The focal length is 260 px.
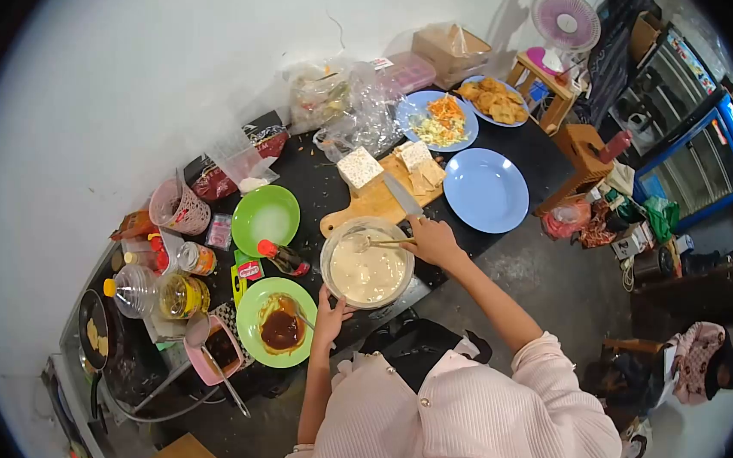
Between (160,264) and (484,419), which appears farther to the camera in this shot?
(160,264)

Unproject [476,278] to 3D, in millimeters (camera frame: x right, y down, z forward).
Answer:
(171, 75, 379)

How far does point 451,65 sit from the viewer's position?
64.1cm

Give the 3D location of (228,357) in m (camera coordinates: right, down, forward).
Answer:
(-0.324, 0.293, 0.499)

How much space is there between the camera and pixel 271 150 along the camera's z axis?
623 mm

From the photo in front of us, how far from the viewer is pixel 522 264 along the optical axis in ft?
4.306

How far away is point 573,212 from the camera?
4.153ft

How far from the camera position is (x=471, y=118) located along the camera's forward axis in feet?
2.149

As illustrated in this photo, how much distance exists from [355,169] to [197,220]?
1.414 ft

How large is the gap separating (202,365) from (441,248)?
56.5cm

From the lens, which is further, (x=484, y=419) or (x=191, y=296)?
(x=191, y=296)

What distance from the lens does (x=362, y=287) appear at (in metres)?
0.556

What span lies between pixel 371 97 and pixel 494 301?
524 mm

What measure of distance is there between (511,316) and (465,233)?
28.0 centimetres

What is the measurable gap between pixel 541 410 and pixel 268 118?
77.8 cm

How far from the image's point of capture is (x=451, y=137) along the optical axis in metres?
0.640

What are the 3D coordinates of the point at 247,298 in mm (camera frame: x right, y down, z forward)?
(-269, 153, 536)

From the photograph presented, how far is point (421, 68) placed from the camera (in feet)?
2.389

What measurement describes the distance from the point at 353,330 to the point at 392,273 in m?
0.149

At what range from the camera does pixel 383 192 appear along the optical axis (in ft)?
2.002
